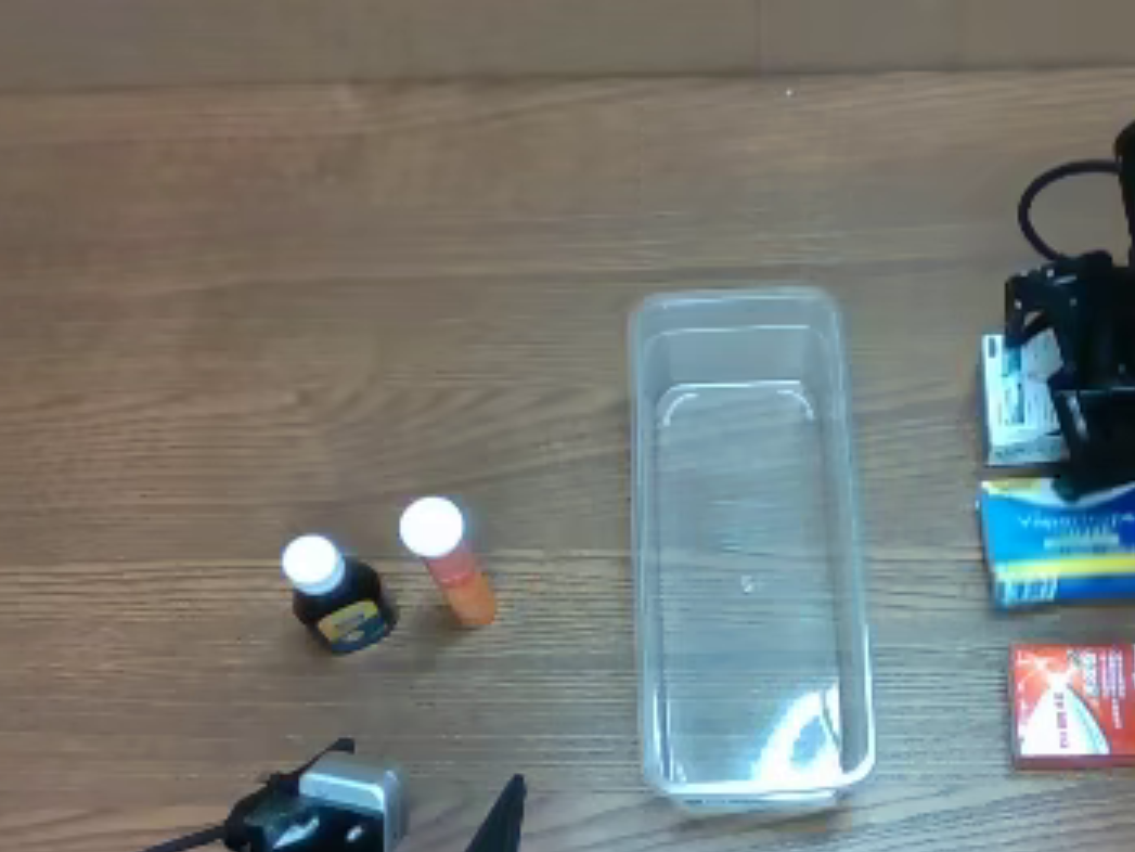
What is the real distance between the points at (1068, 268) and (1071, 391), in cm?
8.7
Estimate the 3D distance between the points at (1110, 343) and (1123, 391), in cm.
3.5
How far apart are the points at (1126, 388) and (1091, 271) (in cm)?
9.9
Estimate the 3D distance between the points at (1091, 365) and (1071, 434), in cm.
4.4
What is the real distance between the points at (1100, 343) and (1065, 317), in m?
0.040
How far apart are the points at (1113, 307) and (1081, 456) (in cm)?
9.1
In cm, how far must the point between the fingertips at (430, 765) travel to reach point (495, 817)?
6.7
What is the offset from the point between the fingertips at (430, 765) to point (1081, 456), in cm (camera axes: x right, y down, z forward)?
36.0, -16.9, 8.3
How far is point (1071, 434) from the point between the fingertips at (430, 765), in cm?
40.9
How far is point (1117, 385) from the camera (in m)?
0.837
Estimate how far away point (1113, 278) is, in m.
0.875
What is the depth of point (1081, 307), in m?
0.864
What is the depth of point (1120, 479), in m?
0.870
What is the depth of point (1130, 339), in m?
0.814
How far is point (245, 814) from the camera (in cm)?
72.0
